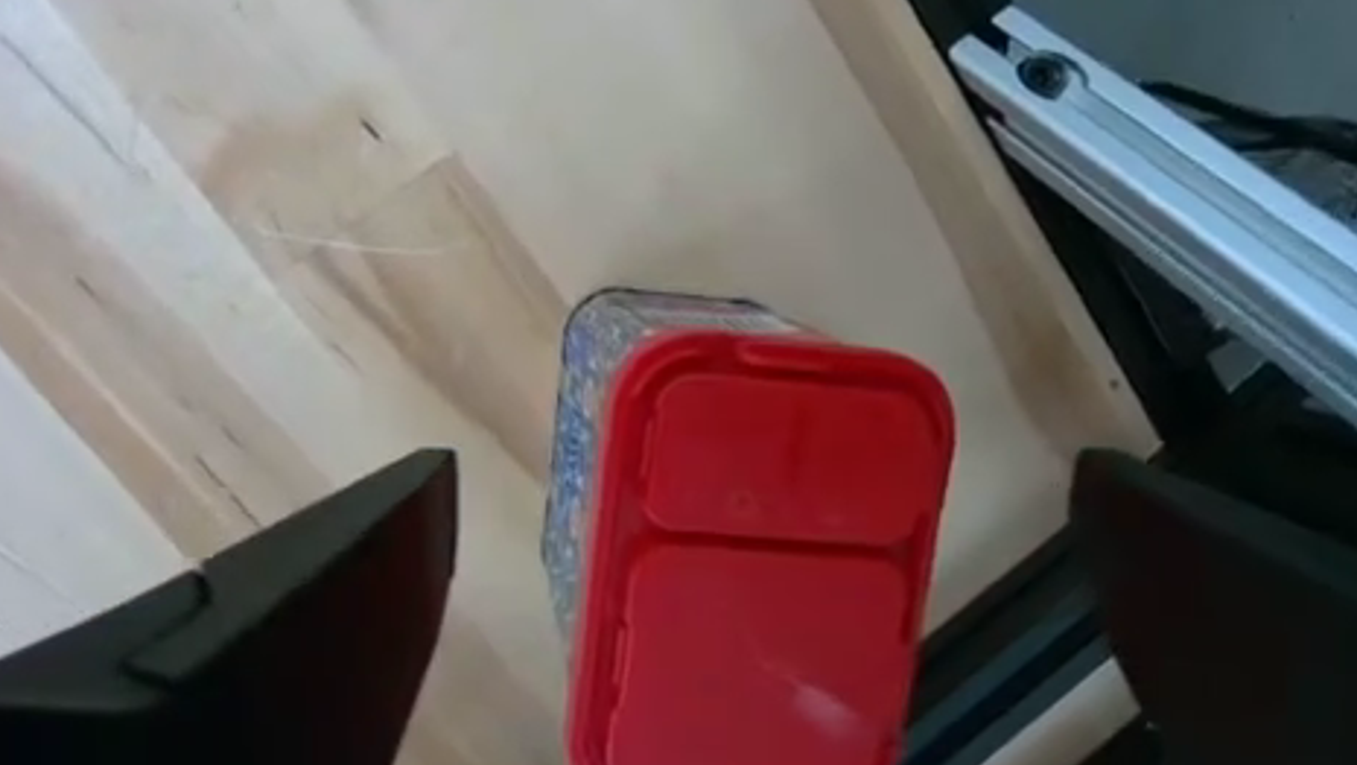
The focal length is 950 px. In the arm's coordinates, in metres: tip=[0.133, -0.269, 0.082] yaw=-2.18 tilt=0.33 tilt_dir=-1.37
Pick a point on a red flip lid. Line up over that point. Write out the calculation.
Red flip lid: at (751, 562)
Spot straight below the gripper: (745, 460)
Gap right in the picture ≈ 0.000 m
Gap up in the picture ≈ -0.014 m
Picture right, in the arm's axes = (cos(yaw), sin(yaw)) = (cos(-2.18), sin(-2.18)) = (-0.572, -0.820)
Picture up, in the arm's axes = (-sin(yaw), cos(yaw)) = (0.820, -0.572)
Move = gap right · picture right + gap up · picture up = 0.000 · (-0.572, -0.820) + (-0.014) · (0.820, -0.572) = (-0.011, 0.008) m
Goal = tip + move = (0.133, -0.269) + (-0.011, 0.008) = (0.122, -0.261) m
Length of the move = √((-0.011)² + 0.008²) = 0.014 m
Already lined up (within 0.02 m)? 0.014 < 0.02, so yes
